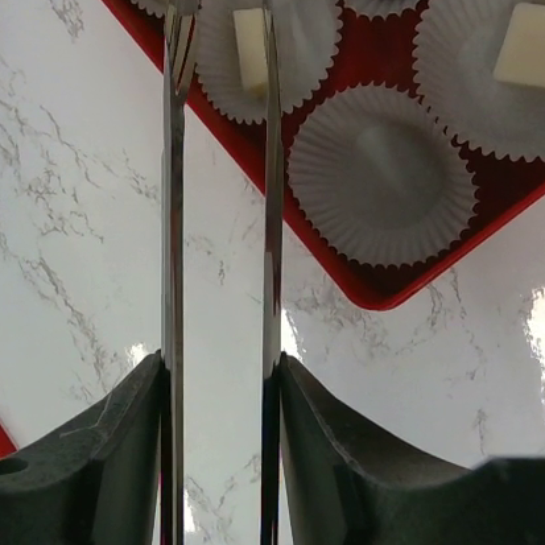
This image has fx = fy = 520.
Q1. For my lab report, what is the width of the paper cup at (x=380, y=181), in inches?
A1. 2.4 in

Q2. Find the depth of the red box at (x=510, y=185). Use inches.
A2. 7.7 in

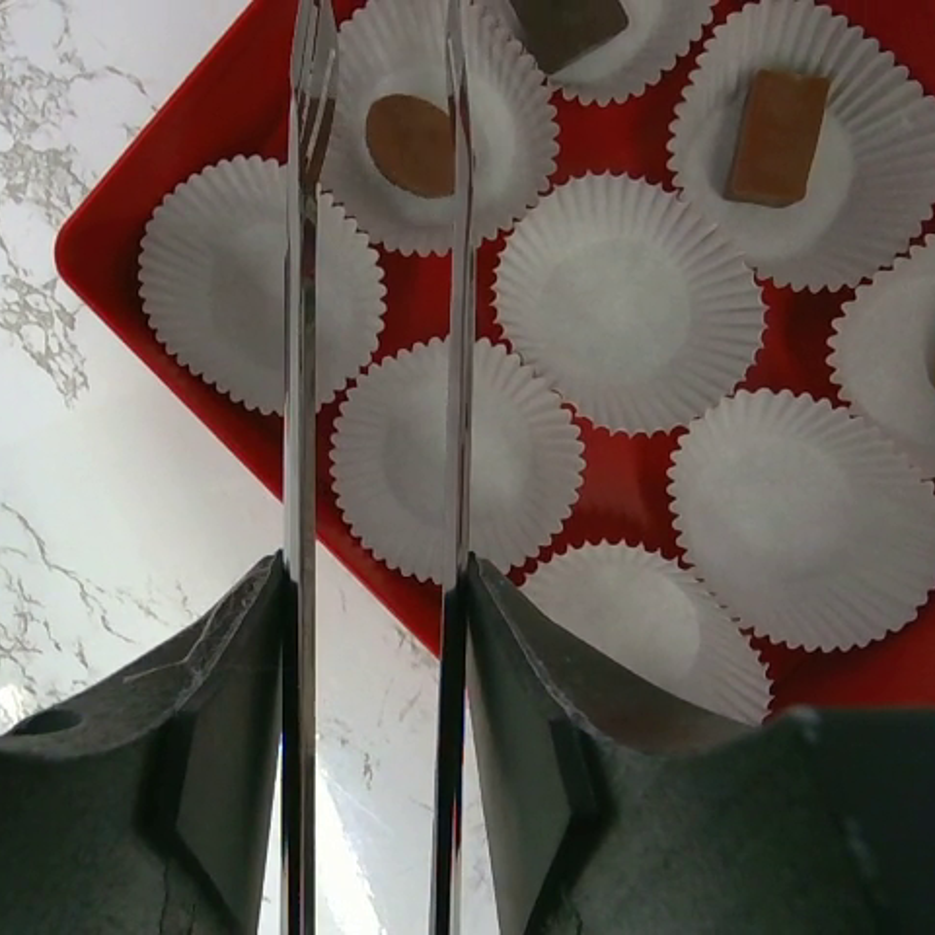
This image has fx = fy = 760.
Q3. For my lab report, what is the width of the brown chocolate at (x=784, y=115), in inches?
A3. 0.8 in

Q4. Find the depth of the brown chocolate at (x=784, y=115). Use inches.
A4. 8.3 in

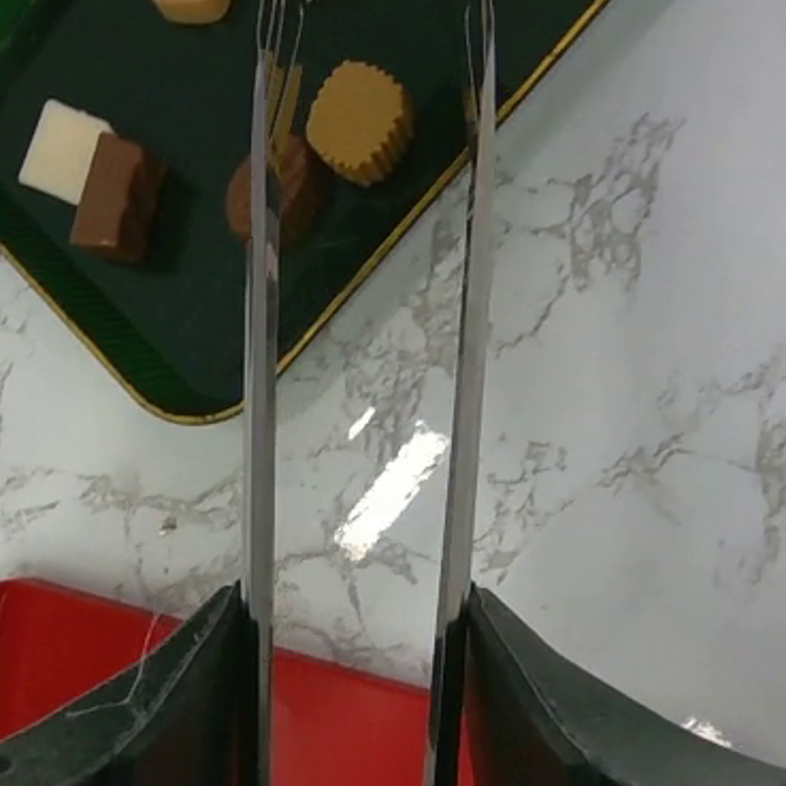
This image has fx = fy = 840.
Q5. Find the depth of the brown chocolate at (x=116, y=214). Use inches.
A5. 10.0 in

